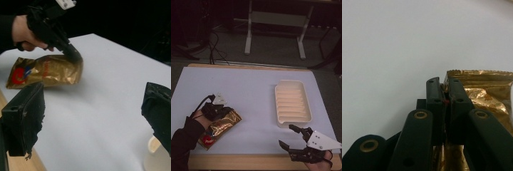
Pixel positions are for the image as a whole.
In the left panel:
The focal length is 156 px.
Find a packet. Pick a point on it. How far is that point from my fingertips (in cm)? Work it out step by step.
Where the fingertips would meet: at (90, 94), depth ≈ 11.2 cm
Packet: at (45, 71), depth ≈ 35.3 cm
Ahead = object depth − fingertip depth = 35.3 − 11.2 = 24.1 cm
Right of the fingertips ≈ -8.4 cm
Down from the fingertips ≈ -3.8 cm
Straight-line distance = √(ahead² + right² + down²) = √(24.1² + (-8.4)² + (-3.8)²) = 25.8 cm
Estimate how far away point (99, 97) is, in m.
0.38
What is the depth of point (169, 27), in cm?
182.8
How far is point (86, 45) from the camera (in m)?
0.64
